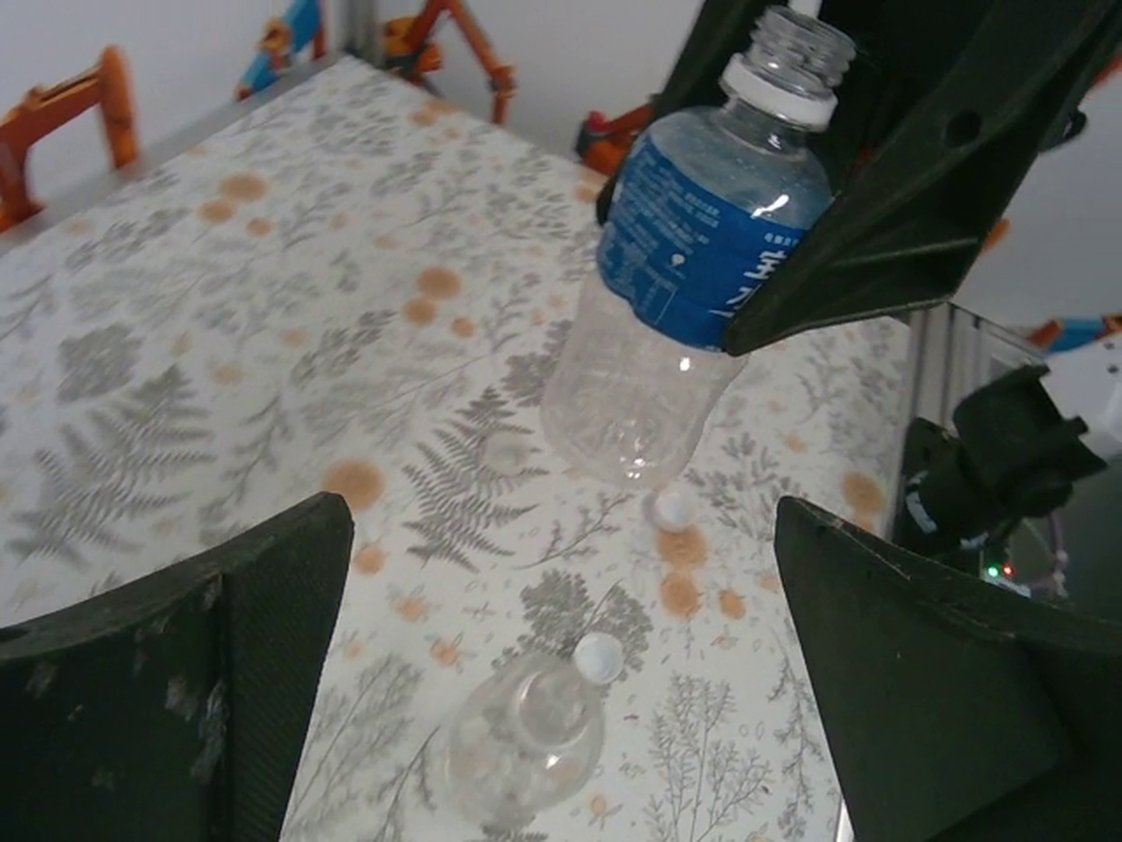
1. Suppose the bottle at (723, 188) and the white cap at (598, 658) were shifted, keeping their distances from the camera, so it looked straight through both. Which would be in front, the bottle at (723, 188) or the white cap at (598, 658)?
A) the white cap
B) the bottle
B)
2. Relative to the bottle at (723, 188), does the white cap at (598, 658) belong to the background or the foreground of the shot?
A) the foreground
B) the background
B)
